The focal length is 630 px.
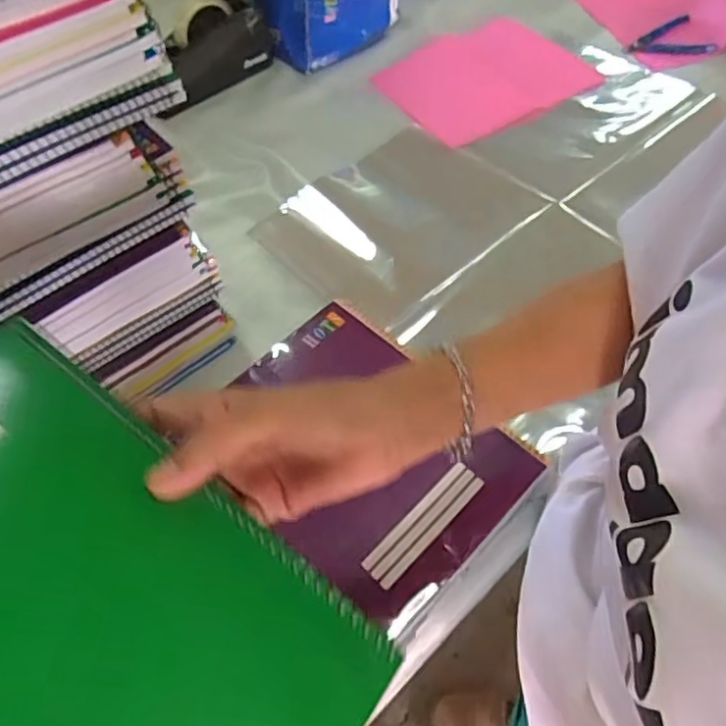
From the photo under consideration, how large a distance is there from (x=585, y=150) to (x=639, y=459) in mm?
583

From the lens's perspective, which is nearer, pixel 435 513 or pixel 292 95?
pixel 435 513

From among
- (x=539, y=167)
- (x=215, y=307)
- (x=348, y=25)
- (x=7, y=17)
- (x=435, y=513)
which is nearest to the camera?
(x=7, y=17)

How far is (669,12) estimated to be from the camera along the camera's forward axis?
2.812 feet

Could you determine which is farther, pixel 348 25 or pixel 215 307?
pixel 348 25

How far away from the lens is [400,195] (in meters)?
0.737

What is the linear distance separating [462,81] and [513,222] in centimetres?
28.4

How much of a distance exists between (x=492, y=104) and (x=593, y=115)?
0.158m

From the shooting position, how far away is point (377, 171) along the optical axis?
735mm

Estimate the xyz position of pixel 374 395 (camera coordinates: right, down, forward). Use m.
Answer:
(0.006, 0.016, 0.323)

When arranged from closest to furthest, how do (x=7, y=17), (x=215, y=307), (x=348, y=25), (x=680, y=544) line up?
(x=680, y=544) < (x=7, y=17) < (x=215, y=307) < (x=348, y=25)

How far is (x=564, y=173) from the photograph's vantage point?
75.1cm

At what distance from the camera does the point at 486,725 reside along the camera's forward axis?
1.121 m

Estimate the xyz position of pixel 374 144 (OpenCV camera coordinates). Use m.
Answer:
(0.015, -0.291, 0.811)

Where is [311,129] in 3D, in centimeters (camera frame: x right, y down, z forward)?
(-6.9, -31.7, 82.4)

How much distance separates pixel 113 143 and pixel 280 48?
550 mm

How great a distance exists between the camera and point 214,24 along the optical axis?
0.822 m

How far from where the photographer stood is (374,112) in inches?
33.23

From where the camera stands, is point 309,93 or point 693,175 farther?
point 309,93

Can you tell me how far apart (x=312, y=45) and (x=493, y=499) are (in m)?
0.685

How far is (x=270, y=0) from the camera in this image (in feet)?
2.696

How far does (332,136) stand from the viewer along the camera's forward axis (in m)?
0.820

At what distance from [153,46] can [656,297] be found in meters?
0.324
